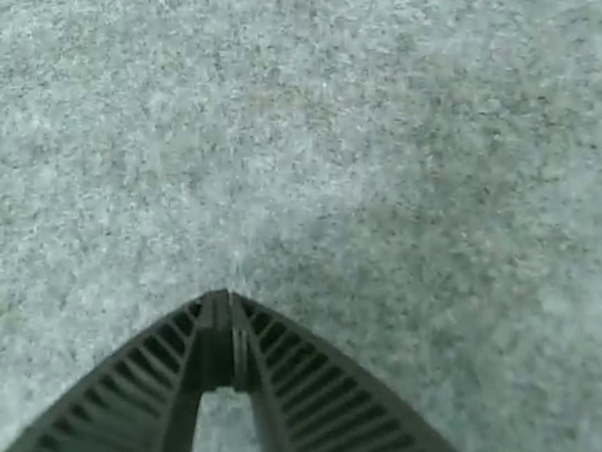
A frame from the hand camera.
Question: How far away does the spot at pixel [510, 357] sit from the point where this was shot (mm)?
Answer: About 156 mm.

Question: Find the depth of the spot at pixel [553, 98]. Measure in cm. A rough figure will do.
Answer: About 18 cm.

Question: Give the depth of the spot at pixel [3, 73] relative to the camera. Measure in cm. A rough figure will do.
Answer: About 19 cm.

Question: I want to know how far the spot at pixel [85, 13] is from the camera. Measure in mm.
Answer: About 194 mm.

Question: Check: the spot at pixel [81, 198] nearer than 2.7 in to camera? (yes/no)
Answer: No.

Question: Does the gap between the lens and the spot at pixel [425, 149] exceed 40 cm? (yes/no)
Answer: No.

